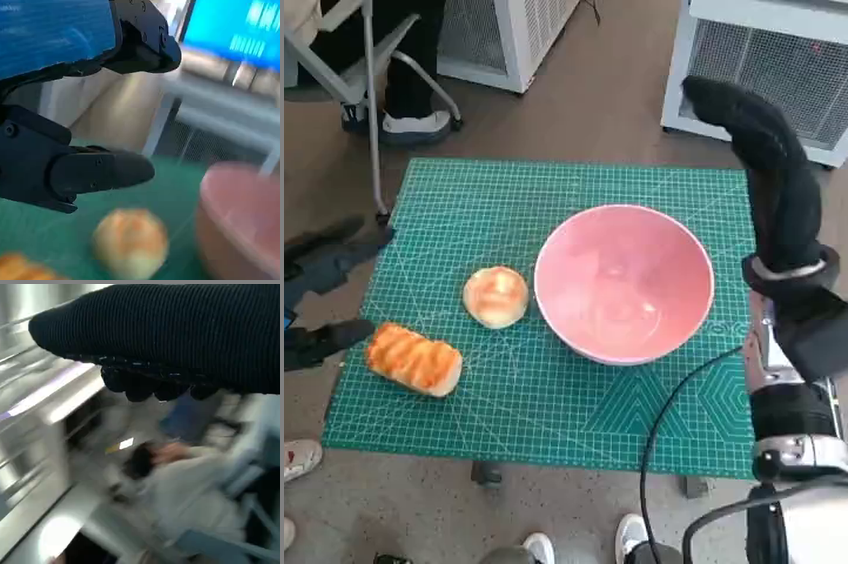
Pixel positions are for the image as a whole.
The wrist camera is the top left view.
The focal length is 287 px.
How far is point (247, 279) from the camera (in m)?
0.270
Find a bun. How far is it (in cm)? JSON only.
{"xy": [130, 244], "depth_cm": 28.6}
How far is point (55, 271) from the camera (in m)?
0.274
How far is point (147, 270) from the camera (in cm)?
28.6
